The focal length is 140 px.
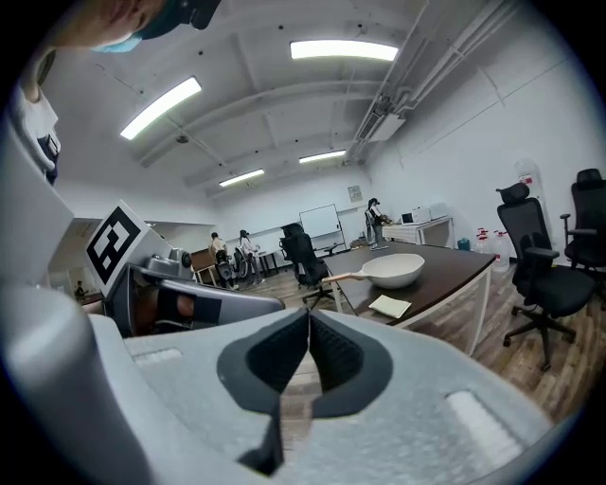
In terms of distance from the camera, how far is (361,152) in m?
4.411

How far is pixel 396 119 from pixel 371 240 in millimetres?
3347

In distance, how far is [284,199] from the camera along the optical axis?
4.947 metres

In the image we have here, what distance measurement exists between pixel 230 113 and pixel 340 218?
428.7 centimetres

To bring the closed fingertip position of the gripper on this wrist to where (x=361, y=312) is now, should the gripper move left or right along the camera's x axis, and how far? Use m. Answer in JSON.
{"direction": "right", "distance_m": 0.228}

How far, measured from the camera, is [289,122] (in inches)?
109.49

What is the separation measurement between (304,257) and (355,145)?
13.423 feet

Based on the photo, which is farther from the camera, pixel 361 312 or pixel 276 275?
pixel 276 275

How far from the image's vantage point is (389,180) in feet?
12.486

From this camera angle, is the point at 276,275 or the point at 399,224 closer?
the point at 399,224

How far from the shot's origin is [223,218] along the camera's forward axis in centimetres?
494.4

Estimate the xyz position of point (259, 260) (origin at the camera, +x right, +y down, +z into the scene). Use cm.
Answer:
(-155.2, 70.7, 470.0)

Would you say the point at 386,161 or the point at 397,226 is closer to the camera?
the point at 397,226

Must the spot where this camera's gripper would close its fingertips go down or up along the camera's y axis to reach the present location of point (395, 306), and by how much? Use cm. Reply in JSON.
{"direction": "down", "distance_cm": 19.4}

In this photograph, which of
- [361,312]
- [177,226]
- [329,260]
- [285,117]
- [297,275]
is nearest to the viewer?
[361,312]

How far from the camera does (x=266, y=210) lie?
495.5 centimetres

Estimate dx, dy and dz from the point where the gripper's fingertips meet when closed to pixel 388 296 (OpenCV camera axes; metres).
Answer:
(0.370, 0.197, 0.451)

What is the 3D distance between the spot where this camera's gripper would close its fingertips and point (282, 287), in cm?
345.6

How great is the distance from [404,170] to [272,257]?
4.761m

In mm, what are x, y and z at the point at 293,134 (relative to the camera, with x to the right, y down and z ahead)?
(-331, -2710, 3223)

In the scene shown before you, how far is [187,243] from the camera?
388.5 centimetres

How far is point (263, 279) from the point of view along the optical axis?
4351 mm

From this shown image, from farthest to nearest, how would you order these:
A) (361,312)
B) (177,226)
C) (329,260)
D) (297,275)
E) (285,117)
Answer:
(177,226) > (285,117) > (297,275) > (329,260) > (361,312)

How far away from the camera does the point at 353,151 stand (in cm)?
422.1

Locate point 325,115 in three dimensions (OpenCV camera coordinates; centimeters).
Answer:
(45.3, -290.4, 273.9)

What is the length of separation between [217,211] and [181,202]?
5.325ft

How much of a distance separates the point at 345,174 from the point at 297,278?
14.480ft
